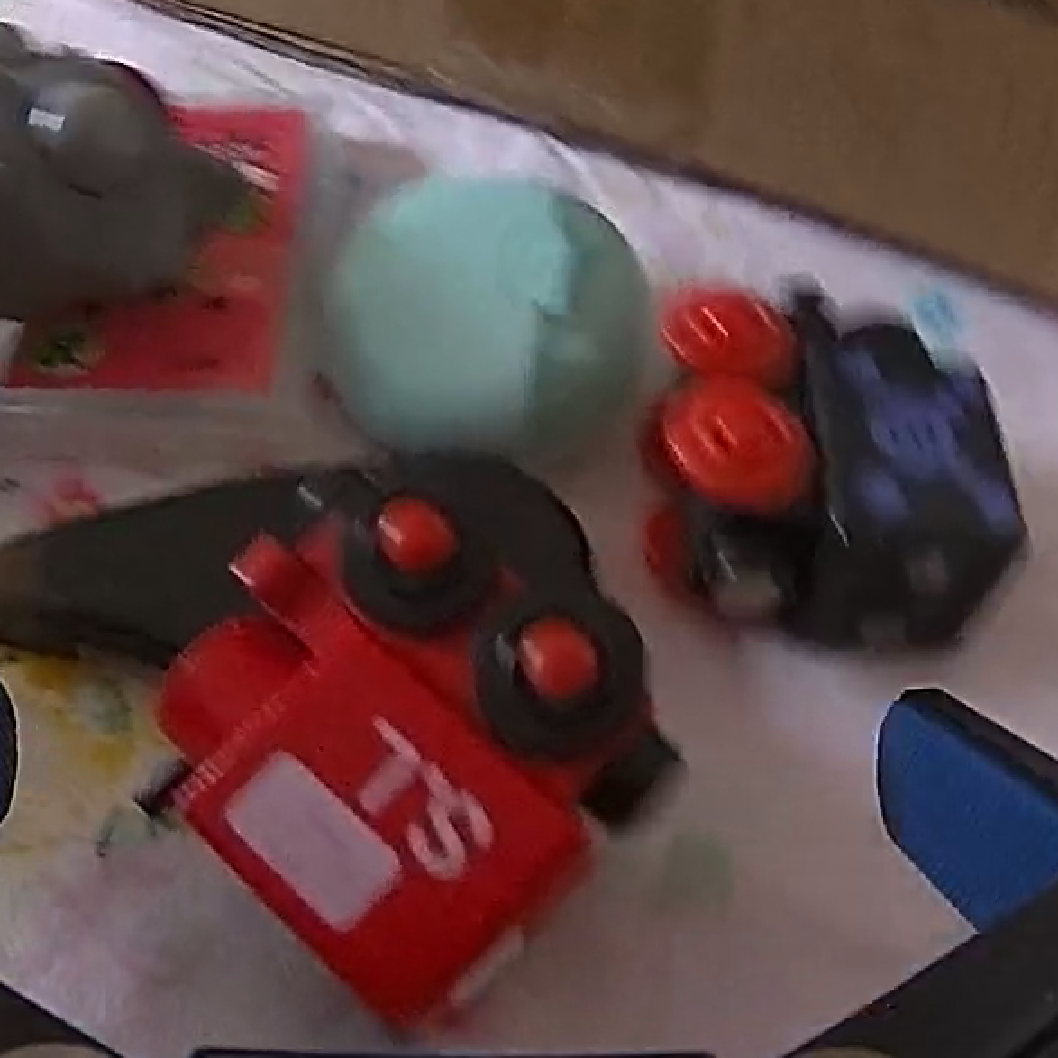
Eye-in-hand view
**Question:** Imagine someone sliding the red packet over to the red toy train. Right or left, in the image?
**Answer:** right

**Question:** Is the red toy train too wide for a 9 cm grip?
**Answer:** No

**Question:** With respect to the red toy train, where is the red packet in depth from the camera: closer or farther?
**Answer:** farther

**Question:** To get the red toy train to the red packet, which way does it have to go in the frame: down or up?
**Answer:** up

